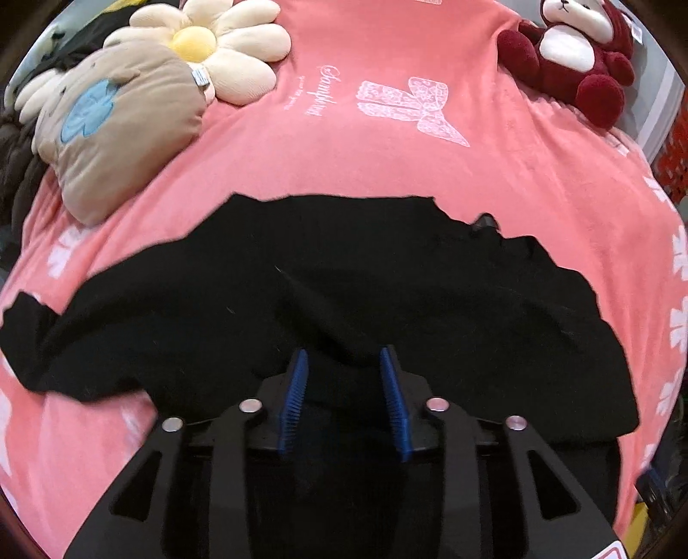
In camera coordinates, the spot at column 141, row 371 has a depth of 11.0 cm.
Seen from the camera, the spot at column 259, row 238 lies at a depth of 17.3 cm.
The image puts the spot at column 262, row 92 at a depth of 44.8 cm.
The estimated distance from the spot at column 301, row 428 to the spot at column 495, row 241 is 20.4 cm.
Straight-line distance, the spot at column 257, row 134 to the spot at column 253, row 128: 3.5 cm.
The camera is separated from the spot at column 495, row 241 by 20.1 cm.
